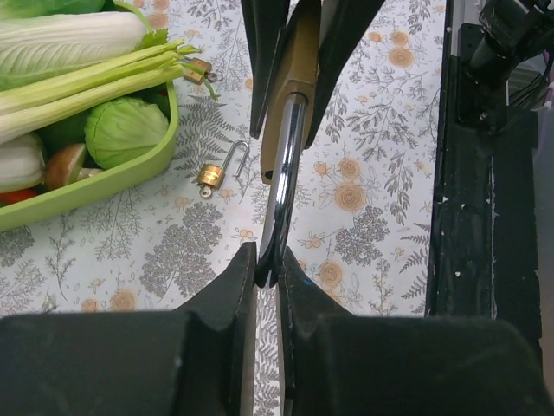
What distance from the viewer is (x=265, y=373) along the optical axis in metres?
0.37

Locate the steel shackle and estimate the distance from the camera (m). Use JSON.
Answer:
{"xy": [281, 165], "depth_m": 0.114}

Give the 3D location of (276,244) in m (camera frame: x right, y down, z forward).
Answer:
(0.002, 0.011, 0.109)

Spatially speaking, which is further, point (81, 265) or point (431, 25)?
point (431, 25)

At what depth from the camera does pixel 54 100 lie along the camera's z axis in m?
0.35

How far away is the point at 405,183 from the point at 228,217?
0.24 m

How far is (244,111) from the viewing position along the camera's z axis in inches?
19.48

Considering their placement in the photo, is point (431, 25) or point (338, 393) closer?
point (338, 393)

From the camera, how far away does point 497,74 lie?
0.48 m

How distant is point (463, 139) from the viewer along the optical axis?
479mm

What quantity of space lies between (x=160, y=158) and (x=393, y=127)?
32.2 centimetres

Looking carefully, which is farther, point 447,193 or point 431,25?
point 431,25

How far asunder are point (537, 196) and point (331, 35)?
1.520ft

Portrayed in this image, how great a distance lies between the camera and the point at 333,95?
1.656 feet

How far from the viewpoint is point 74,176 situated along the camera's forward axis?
39.6cm

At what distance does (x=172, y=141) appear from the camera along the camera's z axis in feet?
1.32

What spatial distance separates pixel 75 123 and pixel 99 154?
0.170 feet

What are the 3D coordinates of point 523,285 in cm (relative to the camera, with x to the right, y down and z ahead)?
(30.5, 9.0, 40.4)
